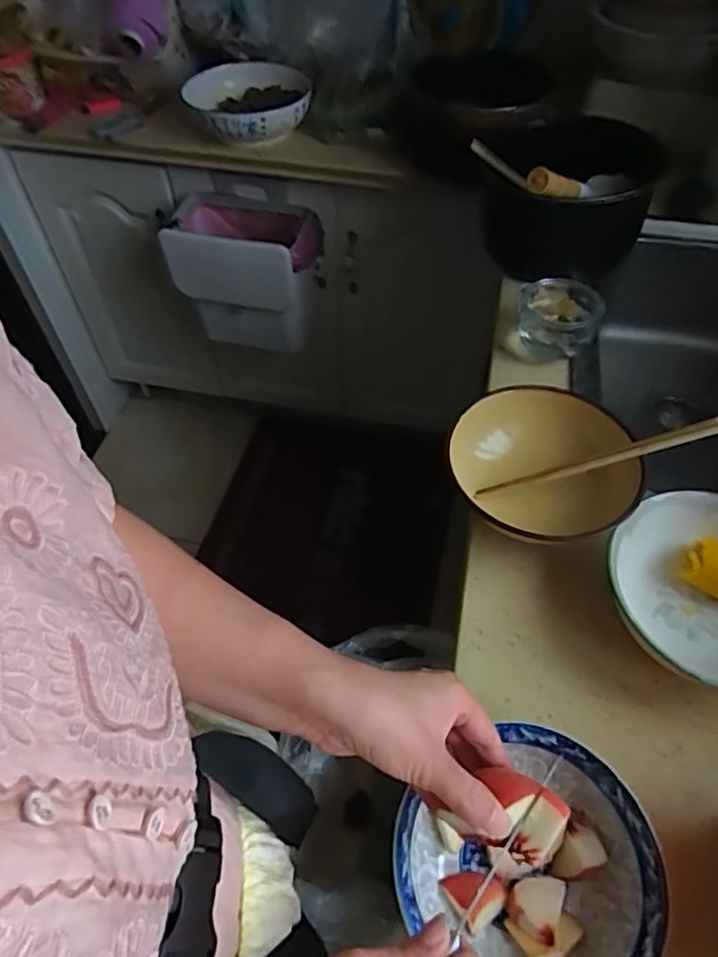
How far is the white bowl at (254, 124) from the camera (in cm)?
111.5
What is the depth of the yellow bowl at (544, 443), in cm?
59.1
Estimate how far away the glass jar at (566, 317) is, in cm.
75.5
